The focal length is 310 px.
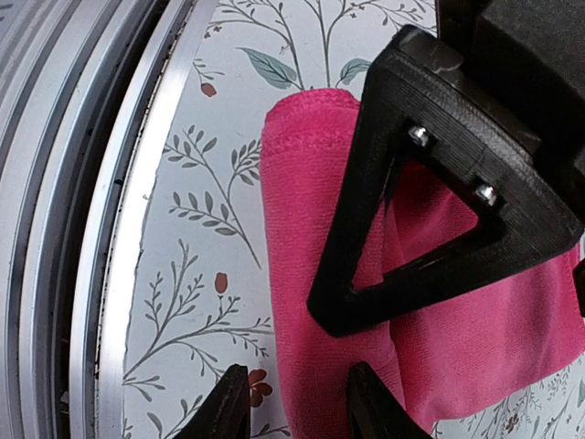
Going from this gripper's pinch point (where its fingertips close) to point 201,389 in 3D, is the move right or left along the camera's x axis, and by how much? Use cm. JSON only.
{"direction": "left", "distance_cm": 4.1}

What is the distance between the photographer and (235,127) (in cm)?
13.4

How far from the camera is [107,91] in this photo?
13.1 cm

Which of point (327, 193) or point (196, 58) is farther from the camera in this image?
point (196, 58)

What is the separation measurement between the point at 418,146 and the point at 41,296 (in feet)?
0.53

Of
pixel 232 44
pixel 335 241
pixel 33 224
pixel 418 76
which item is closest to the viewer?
pixel 418 76

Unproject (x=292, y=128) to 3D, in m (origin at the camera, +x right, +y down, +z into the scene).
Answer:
(0.000, -0.028, 0.097)

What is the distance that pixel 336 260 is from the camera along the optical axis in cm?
8.8

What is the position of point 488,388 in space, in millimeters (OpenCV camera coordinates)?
(100, 88, 121)

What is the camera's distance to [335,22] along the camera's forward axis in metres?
0.15

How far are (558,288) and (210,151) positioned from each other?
0.715 ft

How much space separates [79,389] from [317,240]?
0.14 meters

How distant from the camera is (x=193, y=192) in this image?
12.7cm

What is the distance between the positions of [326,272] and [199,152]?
0.08 meters

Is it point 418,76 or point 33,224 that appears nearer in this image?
point 418,76

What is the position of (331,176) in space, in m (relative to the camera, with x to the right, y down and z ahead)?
(0.011, -0.012, 0.094)

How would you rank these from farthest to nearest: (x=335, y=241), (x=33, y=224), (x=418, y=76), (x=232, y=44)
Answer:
(x=232, y=44) → (x=33, y=224) → (x=335, y=241) → (x=418, y=76)

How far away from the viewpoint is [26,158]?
0.11 meters

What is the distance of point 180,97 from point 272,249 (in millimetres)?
84

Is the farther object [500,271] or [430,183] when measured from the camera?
[430,183]

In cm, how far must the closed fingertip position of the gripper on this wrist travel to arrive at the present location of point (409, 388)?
4.8

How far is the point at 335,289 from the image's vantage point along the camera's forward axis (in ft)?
0.29

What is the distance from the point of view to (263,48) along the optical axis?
0.466 ft

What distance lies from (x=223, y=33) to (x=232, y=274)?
4.72 inches

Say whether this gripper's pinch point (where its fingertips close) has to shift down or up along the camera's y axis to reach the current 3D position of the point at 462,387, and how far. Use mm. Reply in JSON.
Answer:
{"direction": "down", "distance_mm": 26}

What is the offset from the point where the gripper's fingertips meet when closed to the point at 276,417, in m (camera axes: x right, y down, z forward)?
(-0.009, 0.038, 0.028)

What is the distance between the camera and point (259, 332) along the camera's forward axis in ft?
0.41
